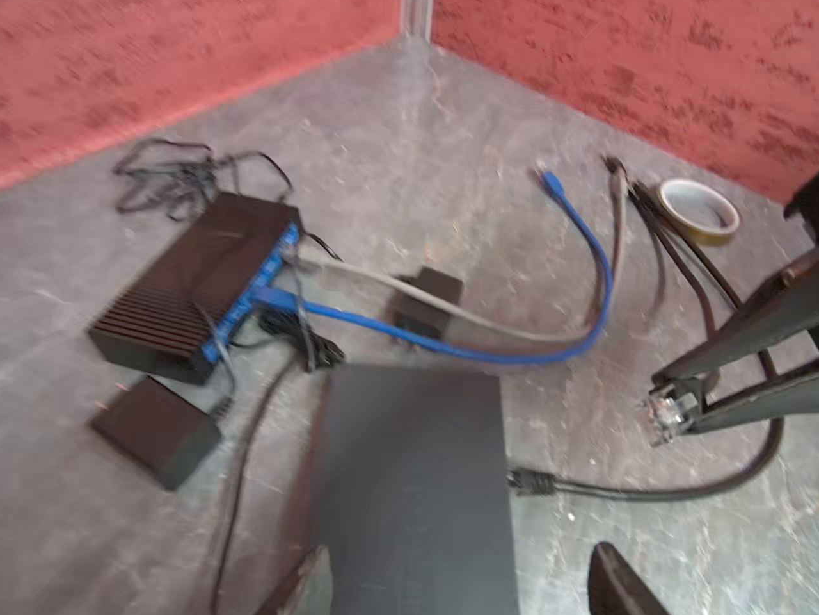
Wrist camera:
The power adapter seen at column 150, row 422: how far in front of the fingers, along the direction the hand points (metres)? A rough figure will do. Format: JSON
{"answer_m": 0.12}

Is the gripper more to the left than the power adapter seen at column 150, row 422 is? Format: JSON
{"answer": false}

